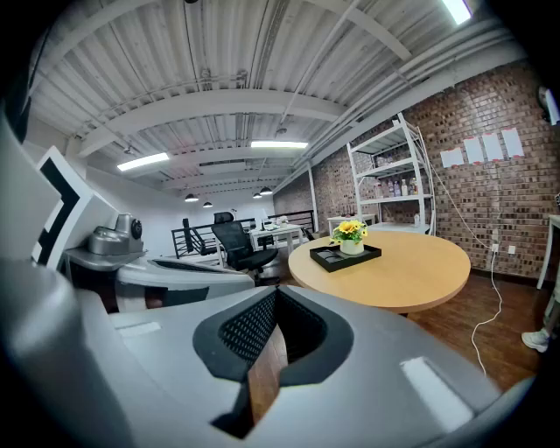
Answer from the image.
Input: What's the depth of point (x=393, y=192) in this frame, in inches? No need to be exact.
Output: About 57 in from the camera.
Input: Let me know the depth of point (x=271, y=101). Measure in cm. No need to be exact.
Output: That's 163 cm.
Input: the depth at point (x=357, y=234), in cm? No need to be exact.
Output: It's roughly 60 cm from the lens.
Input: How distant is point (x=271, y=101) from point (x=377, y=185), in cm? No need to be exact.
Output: Close to 206 cm.
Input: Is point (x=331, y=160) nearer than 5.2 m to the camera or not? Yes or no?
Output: yes
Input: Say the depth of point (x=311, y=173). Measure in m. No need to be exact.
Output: 4.25 m from the camera.
